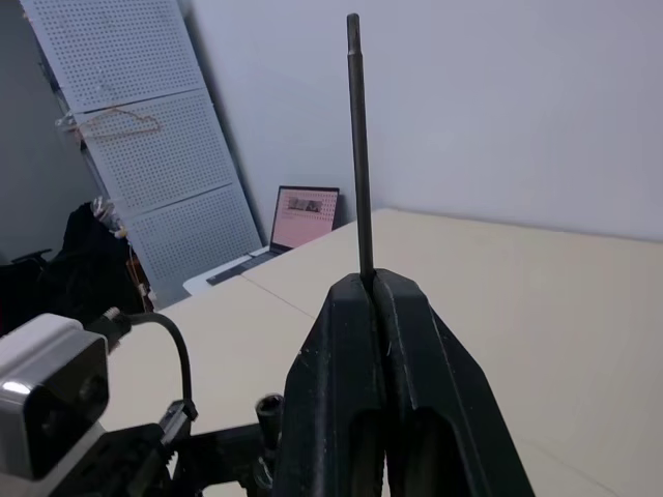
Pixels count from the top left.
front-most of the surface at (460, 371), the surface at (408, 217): the surface at (460, 371)
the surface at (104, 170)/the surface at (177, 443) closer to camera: the surface at (177, 443)
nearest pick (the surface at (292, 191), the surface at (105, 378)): the surface at (105, 378)
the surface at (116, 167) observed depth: 47.3 in
